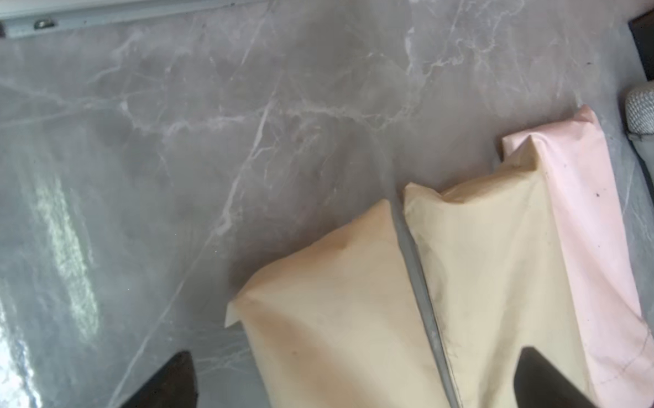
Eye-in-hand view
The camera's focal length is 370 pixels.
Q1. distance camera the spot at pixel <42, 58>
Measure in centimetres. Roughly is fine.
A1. approximately 15 cm

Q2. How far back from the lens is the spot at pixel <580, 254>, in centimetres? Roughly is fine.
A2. approximately 23 cm

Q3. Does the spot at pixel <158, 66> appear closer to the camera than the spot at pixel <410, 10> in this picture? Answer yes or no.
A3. yes

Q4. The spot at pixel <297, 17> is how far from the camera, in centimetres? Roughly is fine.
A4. approximately 18 cm

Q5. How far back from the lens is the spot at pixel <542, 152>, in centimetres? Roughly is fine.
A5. approximately 22 cm

